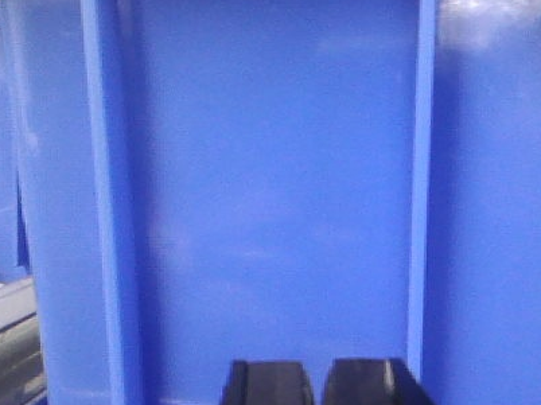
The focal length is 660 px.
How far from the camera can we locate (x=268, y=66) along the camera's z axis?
14.9 cm

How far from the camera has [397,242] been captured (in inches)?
5.89

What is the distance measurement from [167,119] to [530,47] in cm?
8.0

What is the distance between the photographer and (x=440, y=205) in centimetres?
14.3

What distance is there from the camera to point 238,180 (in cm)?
15.6

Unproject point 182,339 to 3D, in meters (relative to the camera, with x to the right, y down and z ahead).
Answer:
(-0.022, 0.034, 0.168)

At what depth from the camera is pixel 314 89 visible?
14.7cm

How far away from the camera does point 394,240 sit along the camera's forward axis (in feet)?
0.491

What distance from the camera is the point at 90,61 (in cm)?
15.0

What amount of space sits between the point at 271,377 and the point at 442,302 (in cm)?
5.9

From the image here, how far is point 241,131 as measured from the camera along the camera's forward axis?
15.3cm

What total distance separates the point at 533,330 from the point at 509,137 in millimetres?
44

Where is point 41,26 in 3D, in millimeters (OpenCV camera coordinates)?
(-52, -40, 157)

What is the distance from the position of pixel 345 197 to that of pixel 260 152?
2.2 cm

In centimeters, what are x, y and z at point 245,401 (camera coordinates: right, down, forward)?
(-0.4, 2.9, 9.8)

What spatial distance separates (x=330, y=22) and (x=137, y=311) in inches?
3.29

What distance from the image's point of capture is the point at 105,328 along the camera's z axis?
169mm

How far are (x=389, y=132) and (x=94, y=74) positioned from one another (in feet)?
0.216
